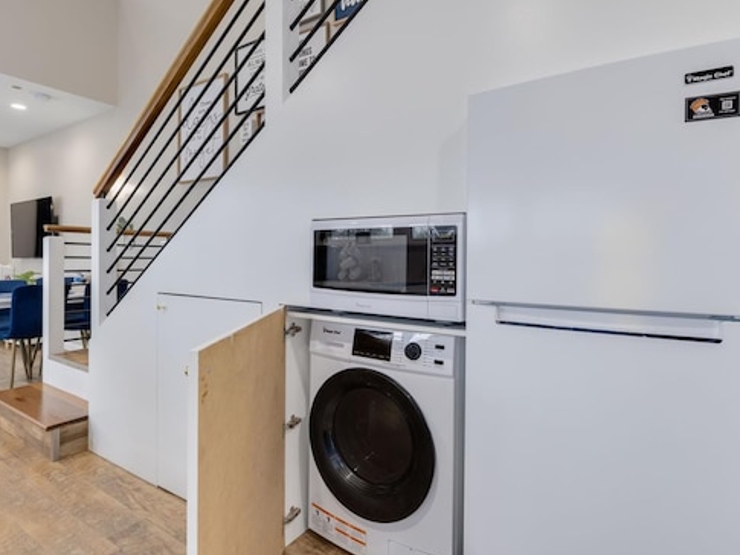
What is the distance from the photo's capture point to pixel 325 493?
5.30 feet

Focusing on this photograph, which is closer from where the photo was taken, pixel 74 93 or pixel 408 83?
pixel 408 83

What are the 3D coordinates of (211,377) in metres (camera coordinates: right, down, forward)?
(-0.40, 0.25, 1.05)

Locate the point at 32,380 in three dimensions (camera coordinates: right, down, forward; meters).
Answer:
(-2.90, 0.88, 3.65)

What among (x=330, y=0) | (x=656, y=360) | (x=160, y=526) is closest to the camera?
(x=656, y=360)

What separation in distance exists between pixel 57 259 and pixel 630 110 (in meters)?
3.47

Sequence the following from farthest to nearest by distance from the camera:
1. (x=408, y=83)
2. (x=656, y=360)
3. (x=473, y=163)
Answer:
(x=408, y=83)
(x=473, y=163)
(x=656, y=360)

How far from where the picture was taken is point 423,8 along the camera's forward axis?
1.30m

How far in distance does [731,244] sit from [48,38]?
17.7ft

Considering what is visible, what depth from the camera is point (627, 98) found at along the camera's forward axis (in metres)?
0.87

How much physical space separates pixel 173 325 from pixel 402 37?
1.64 meters

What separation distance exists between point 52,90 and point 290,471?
4.52 meters

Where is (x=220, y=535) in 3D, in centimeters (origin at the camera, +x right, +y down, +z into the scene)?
(-39, 67, 110)

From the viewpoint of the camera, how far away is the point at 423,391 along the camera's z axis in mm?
1319

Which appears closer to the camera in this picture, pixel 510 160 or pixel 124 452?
pixel 510 160

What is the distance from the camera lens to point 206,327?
1.89 m

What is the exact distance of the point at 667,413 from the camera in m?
0.87

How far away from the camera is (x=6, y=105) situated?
438cm

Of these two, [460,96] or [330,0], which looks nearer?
[460,96]

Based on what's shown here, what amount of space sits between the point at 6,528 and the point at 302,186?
6.25ft

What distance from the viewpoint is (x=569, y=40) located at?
1070 mm

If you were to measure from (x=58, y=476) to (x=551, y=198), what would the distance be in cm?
270

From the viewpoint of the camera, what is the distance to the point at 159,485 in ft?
6.94
